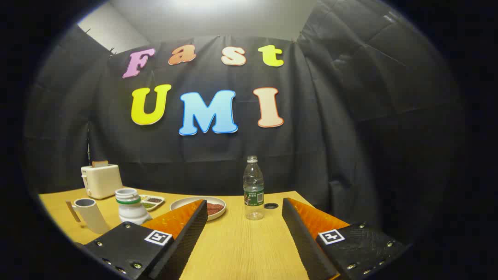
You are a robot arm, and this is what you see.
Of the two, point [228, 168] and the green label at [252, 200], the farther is point [228, 168].
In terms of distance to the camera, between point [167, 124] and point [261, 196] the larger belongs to point [167, 124].
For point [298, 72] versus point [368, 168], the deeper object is point [298, 72].
